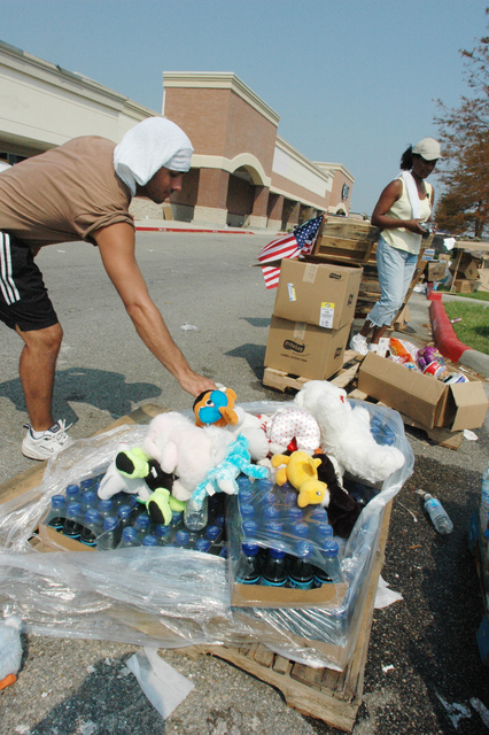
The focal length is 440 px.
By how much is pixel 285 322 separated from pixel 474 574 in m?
2.21

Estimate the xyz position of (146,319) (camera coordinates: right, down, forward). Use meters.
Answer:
(-0.43, -0.21, 1.94)

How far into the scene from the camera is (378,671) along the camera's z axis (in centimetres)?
154

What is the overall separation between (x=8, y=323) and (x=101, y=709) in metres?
1.75

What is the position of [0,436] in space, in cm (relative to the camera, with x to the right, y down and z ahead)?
(-142, 40, 257)

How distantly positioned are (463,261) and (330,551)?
1453 cm

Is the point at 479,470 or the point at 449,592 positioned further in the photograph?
the point at 479,470

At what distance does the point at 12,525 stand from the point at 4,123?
2136cm

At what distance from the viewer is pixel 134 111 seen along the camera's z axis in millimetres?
23781

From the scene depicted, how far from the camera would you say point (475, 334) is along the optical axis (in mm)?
6773

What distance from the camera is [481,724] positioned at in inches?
55.4

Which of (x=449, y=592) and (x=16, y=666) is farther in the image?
(x=449, y=592)

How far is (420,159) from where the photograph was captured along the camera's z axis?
394cm

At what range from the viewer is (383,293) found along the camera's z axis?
4.33 metres

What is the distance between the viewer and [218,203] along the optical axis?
29484 millimetres

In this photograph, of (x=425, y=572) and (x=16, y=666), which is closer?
(x=16, y=666)

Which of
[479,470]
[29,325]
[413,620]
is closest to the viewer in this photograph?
[413,620]

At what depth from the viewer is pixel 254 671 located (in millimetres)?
1411

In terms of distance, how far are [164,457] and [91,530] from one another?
0.39 metres

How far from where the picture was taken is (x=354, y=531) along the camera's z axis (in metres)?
1.69

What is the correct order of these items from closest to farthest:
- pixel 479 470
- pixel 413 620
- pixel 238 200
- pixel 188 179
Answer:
pixel 413 620, pixel 479 470, pixel 188 179, pixel 238 200

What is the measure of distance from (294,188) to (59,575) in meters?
47.0

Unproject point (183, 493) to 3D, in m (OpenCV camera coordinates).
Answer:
(-0.23, 0.48, 1.69)
